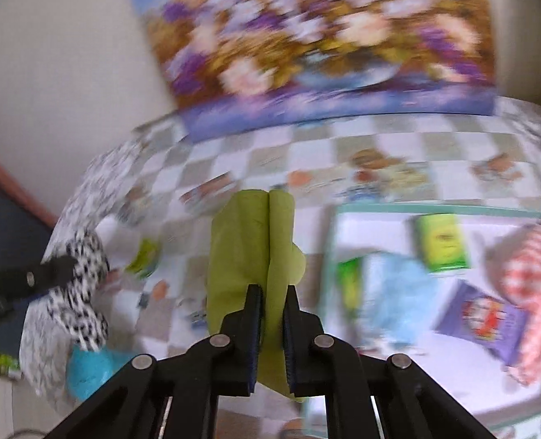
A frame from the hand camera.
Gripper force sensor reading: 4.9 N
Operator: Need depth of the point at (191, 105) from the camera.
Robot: approximately 41.1 cm
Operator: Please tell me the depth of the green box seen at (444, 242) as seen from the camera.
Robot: approximately 20.6 cm
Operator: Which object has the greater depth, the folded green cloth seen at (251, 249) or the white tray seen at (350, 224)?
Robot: the white tray
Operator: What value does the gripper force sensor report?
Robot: 4.9 N
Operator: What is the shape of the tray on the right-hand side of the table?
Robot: Rectangular
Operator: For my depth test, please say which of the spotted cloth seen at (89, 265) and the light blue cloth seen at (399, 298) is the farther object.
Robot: the light blue cloth
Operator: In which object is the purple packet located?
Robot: In the white tray
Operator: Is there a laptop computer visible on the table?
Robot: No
